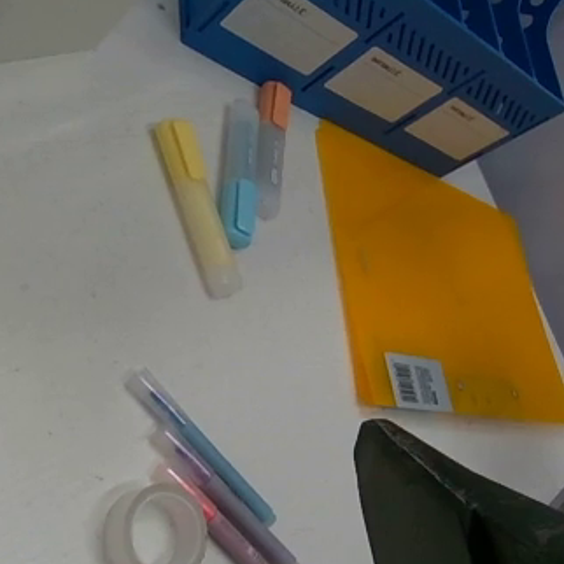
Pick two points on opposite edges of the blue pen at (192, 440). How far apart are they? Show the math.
True size ~ 11.9 cm
Endpoints: (132, 374), (268, 524)
Size in the image = sqrt((268 - 132)**2 + (524 - 374)**2) = 202 px
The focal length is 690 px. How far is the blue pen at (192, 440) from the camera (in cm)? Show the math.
Distance = focal length * true size / size in the image = 690 * 11.9 / 202 = 40.6 cm
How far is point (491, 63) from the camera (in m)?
0.52
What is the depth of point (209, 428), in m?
0.40
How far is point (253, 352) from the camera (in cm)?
43.9
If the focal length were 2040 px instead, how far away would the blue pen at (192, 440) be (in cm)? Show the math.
Distance = focal length * true size / size in the image = 2040 * 11.9 / 202 = 120.2 cm
